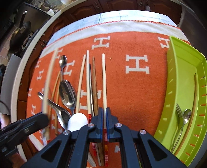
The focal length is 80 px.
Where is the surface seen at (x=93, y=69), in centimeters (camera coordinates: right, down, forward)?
(-2.0, -4.1, 16.1)

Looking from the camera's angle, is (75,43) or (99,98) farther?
(75,43)

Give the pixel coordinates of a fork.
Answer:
[179,112]

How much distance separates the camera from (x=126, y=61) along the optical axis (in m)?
0.146

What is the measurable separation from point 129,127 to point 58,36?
0.491 meters

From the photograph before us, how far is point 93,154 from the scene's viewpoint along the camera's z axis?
118mm

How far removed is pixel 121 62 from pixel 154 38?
0.119 meters

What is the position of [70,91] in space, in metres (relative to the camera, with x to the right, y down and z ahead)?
(-0.067, 0.005, 0.150)

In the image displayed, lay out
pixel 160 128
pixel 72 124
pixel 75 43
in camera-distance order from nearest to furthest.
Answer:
pixel 160 128, pixel 72 124, pixel 75 43

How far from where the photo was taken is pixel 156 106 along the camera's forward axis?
0.360 ft

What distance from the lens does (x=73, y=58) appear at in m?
0.195

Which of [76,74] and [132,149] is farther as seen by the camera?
[76,74]

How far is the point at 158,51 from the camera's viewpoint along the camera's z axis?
0.420 ft

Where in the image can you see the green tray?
[181,80]

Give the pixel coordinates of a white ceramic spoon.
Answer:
[77,121]

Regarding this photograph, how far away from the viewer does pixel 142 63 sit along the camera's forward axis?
135mm

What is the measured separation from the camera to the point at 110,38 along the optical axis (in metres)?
0.173

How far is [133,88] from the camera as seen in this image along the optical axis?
130mm

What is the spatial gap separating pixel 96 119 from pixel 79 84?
0.094 m

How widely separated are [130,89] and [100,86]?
5.6 centimetres
